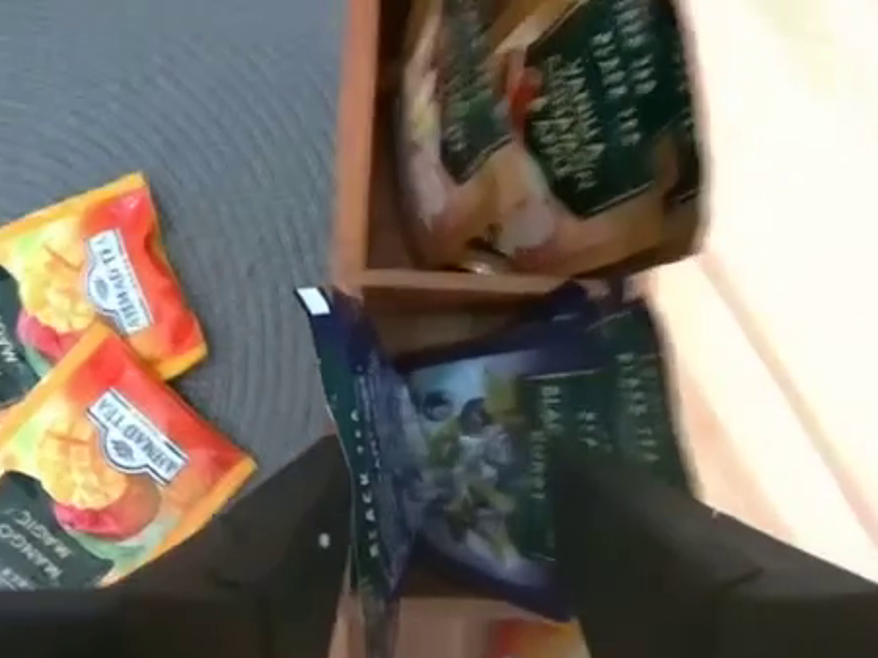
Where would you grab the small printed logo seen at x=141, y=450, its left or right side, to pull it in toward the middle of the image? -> Right.
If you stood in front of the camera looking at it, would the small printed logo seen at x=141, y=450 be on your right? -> Yes.
